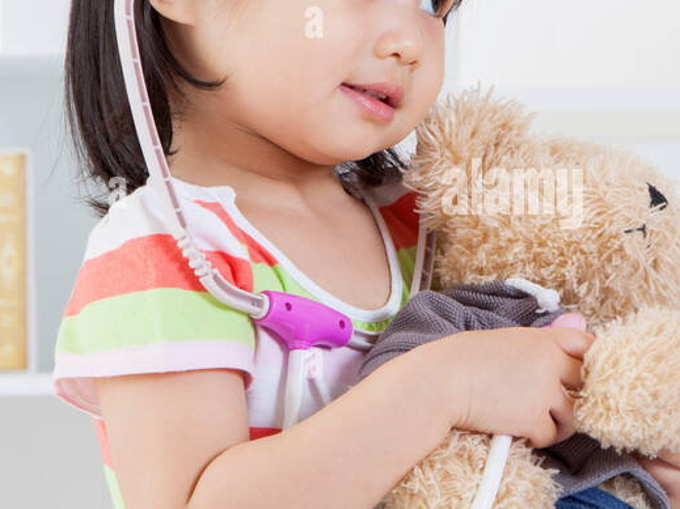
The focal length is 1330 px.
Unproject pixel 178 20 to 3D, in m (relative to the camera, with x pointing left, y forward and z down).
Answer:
(0.09, 0.76, -0.13)

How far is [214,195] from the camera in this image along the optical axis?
2.43 feet

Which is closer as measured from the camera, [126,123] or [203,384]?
[203,384]

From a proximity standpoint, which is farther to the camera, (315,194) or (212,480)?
(315,194)

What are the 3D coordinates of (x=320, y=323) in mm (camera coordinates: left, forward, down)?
(10, 713, 37)

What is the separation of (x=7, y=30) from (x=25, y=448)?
0.54 meters

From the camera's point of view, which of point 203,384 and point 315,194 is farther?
point 315,194

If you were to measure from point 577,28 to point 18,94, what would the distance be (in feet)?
2.47

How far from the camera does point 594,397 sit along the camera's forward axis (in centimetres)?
65

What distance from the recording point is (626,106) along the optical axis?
176 cm

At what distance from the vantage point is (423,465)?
2.15ft

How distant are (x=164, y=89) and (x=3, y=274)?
2.84 feet

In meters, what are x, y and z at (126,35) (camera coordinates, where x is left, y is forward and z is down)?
(0.11, 0.70, -0.11)

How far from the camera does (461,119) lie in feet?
2.56

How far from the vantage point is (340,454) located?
0.63m

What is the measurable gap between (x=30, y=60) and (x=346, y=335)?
37.4 inches

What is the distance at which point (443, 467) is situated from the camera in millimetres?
649

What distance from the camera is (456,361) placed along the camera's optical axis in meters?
0.65

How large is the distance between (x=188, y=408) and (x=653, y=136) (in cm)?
119

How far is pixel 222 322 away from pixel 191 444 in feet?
0.20

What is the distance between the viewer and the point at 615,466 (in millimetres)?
696
